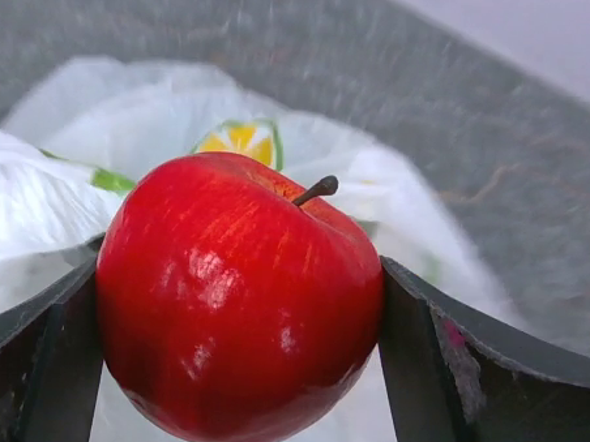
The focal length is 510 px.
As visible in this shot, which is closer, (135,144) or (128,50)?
(135,144)

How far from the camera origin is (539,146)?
1.595 ft

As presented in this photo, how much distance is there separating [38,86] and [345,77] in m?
0.259

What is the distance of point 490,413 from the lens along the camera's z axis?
80 millimetres

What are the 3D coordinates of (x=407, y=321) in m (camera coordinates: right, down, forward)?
(0.025, 0.022, 0.117)

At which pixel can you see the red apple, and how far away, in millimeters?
(239, 297), 108 millimeters

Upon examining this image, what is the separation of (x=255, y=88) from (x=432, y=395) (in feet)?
1.200

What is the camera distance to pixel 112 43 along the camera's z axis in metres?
0.410

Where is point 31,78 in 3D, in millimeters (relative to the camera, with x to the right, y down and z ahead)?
(-213, -115, 390)

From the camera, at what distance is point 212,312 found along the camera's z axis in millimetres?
108

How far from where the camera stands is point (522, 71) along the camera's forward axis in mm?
494

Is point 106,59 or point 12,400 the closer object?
point 12,400

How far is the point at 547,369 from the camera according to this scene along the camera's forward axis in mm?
73

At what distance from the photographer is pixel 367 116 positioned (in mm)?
452

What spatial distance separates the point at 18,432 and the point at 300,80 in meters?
0.397

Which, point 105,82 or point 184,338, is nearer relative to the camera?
point 184,338

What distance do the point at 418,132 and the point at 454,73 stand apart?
0.232 ft

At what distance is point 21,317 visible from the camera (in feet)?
0.311
